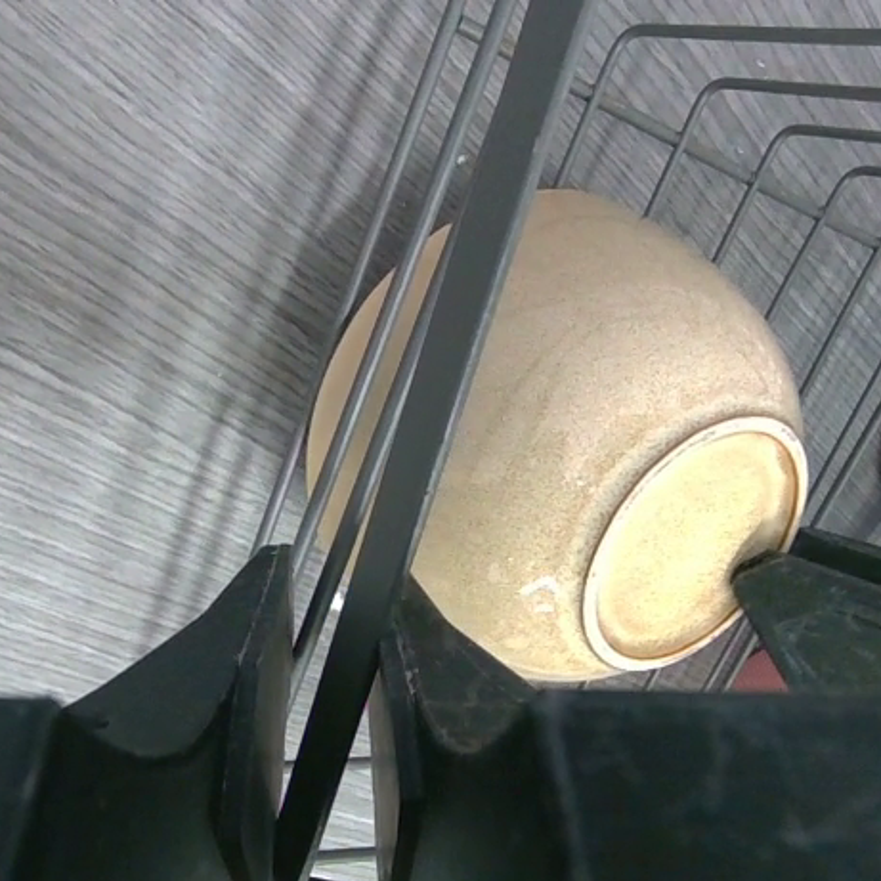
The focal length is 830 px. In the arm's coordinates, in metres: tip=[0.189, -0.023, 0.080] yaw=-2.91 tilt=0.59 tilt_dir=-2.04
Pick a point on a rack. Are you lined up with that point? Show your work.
Rack: at (484, 287)
Spot straight below the gripper: (213, 426)
Offset right in the picture ≈ 0.003 m
Offset up in the picture ≈ 0.058 m
Picture right, in the arm's axes = (cos(yaw), sin(yaw)) = (cos(-2.91), sin(-2.91)) = (-0.973, -0.230)
Picture up, in the arm's axes = (-sin(yaw), cos(yaw)) = (0.230, -0.973)
Move = offset right × picture right + offset up × picture up = 0.003 × (-0.973, -0.230) + 0.058 × (0.230, -0.973) = (0.010, -0.057) m
Goal = tip + move = (0.189, -0.023) + (0.010, -0.057) = (0.199, -0.080) m
Distance to move = √(0.010² + (-0.057)²) = 0.058 m
Lined up (within 0.02 m)? 0.058 ≥ 0.02, so no
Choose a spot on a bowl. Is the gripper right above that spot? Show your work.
Bowl: at (601, 440)
Spot straight below the gripper: (213, 426)
Offset right in the picture ≈ 0.049 m
Offset up in the picture ≈ 0.020 m
Picture right, in the arm's axes = (cos(yaw), sin(yaw)) = (cos(-2.91), sin(-2.91)) = (-0.973, -0.230)
Picture up, in the arm's axes = (-sin(yaw), cos(yaw)) = (0.230, -0.973)
Move = offset right × picture right + offset up × picture up = 0.049 × (-0.973, -0.230) + 0.020 × (0.230, -0.973) = (-0.043, -0.031) m
Goal = tip + move = (0.189, -0.023) + (-0.043, -0.031) = (0.146, -0.054) m
Distance to move = √((-0.043)² + (-0.031)²) = 0.053 m
Lined up (within 0.02 m)? 0.053 ≥ 0.02, so no
